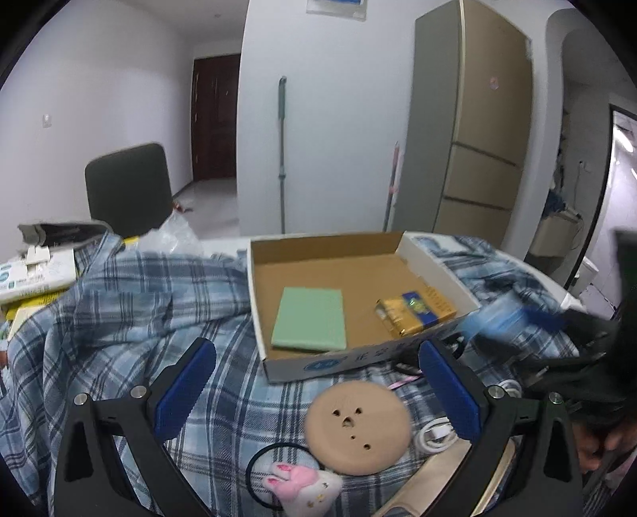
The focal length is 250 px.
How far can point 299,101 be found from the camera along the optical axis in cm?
106.2

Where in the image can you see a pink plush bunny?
(302, 482)

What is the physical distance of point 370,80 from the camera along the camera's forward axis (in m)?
1.021

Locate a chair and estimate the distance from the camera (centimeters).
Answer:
(127, 186), 66.0 centimeters

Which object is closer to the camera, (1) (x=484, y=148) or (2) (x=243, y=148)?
(1) (x=484, y=148)

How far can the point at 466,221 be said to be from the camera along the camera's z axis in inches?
39.85

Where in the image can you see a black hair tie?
(259, 473)

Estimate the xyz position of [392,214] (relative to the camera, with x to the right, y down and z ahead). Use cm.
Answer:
(47.5, -34.7, 149.4)

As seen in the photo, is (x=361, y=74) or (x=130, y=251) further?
(x=361, y=74)

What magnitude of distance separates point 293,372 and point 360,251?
229 mm

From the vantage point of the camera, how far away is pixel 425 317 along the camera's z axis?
0.249 metres

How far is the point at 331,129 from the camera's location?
1167 millimetres

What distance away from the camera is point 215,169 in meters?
3.492

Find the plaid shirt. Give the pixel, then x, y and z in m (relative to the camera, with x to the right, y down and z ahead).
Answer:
(119, 310), at (-0.203, 0.043, 0.186)

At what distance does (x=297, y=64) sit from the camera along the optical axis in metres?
0.937

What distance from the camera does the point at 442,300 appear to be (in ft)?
0.888

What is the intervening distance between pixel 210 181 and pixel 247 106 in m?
2.944

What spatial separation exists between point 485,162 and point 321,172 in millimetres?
871

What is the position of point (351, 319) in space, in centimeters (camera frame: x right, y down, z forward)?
(3.6, 5.6, 26.3)

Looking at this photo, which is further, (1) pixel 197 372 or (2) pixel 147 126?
(2) pixel 147 126

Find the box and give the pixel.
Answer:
(262, 318)

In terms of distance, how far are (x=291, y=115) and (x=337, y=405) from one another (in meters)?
1.312
